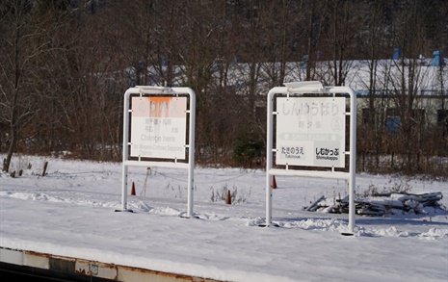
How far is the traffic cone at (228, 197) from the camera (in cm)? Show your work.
Opposite edges: (228, 189), (228, 204)
Real size ~ 38.7 cm
Apparent size = 204 - 189 = 15 px
Focal length ~ 730 px
Depth = focal length * real size / apparent size = 730 * 38.7 / 15 = 1883.4 cm
